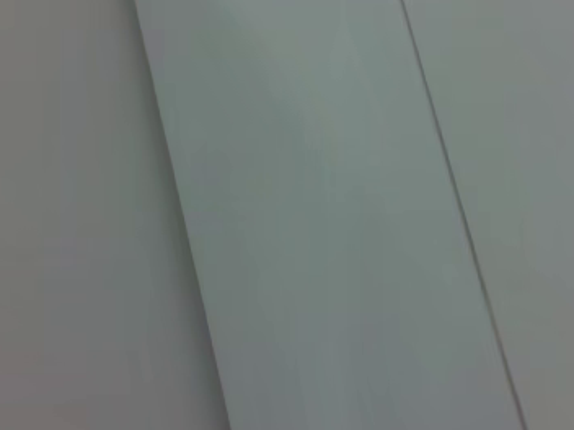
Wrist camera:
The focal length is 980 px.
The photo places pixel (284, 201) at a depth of 71.4 centimetres.
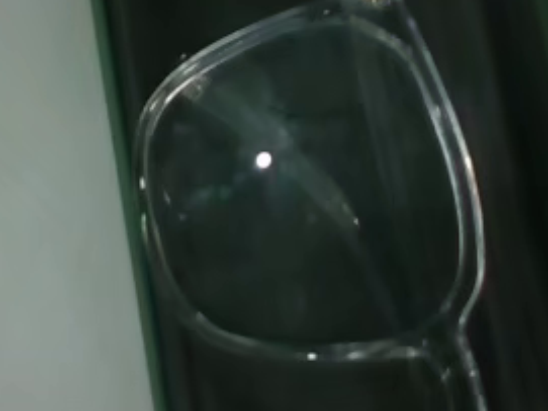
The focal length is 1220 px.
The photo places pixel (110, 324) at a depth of 19.6 centimetres.
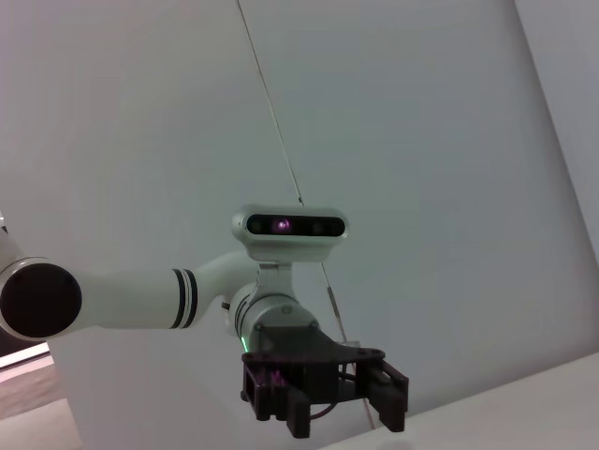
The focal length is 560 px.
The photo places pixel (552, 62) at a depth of 65.4 centimetres.
